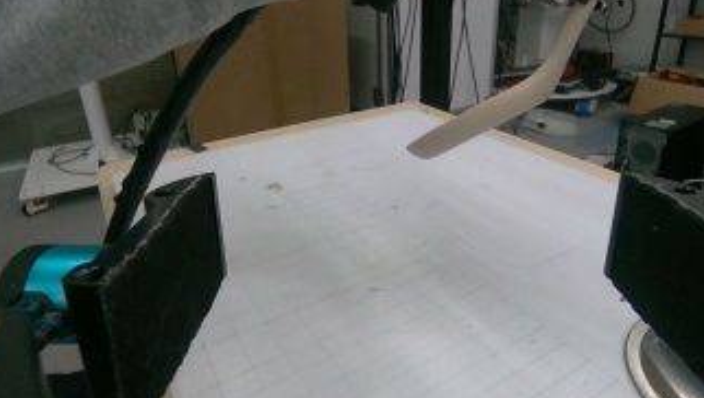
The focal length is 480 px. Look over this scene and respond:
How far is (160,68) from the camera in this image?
252.3 centimetres

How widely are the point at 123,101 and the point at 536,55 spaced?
2.600 meters

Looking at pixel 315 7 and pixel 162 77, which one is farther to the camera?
pixel 162 77

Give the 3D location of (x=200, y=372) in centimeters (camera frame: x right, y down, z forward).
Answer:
(-10.1, 11.6, 32.4)

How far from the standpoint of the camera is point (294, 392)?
30.5 centimetres

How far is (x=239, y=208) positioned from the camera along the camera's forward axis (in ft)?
1.762

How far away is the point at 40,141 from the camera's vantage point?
255.4cm

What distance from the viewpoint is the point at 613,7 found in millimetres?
3114

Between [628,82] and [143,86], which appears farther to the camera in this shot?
[628,82]

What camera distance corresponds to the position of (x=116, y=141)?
96.86 inches

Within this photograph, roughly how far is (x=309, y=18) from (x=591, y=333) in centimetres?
210.4

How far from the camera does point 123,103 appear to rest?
2509 mm

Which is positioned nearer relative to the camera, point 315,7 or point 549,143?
point 315,7

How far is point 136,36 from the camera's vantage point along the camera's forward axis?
27.5cm

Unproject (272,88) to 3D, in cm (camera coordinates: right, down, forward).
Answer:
(-37.3, -52.0, 222.4)

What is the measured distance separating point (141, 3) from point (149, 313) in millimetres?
247

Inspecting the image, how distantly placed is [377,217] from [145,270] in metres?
0.438
